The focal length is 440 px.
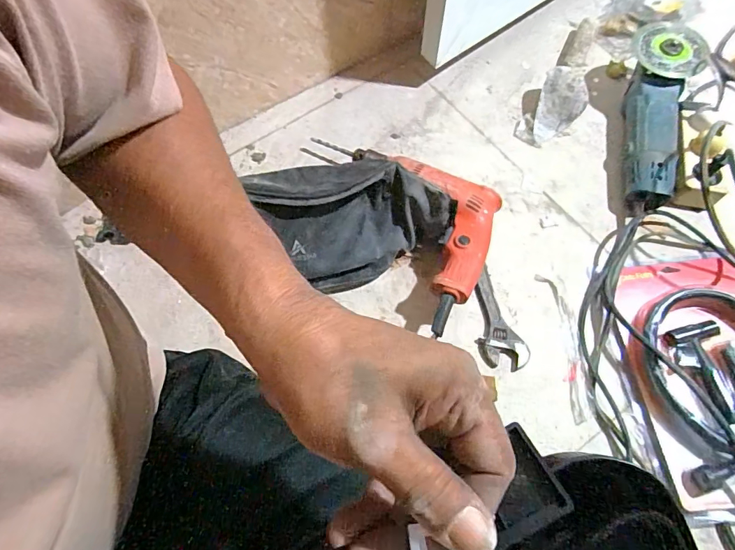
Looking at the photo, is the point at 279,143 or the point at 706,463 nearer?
the point at 706,463

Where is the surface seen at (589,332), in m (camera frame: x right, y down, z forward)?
(0.277, 0.072, 0.549)

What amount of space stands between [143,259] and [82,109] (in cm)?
41.7

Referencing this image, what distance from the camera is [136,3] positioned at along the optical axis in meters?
0.22

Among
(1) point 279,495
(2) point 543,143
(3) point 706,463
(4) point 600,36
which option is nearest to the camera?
(1) point 279,495

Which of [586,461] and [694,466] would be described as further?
[694,466]

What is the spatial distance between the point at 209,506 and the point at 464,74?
70.6 cm

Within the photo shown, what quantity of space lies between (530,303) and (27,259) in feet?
1.69

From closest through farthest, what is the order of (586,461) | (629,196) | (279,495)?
1. (586,461)
2. (279,495)
3. (629,196)

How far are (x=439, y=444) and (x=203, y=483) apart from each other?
23.7cm

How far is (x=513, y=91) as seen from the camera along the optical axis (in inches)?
28.15

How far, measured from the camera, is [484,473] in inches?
7.59

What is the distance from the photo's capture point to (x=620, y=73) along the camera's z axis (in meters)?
0.72

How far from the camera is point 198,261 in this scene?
0.22 metres

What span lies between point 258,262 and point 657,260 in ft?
1.86

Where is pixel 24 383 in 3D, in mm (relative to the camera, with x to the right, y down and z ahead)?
(-152, 48, 195)

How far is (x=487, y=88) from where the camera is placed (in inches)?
28.37

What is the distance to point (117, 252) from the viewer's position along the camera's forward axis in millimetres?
604

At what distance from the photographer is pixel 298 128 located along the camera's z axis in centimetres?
68.7

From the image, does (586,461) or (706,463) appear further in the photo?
(706,463)

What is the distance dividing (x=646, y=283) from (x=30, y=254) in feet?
2.04

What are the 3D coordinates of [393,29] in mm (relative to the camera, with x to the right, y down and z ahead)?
(43, -399, 714)

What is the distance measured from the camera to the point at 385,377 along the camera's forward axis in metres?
0.18
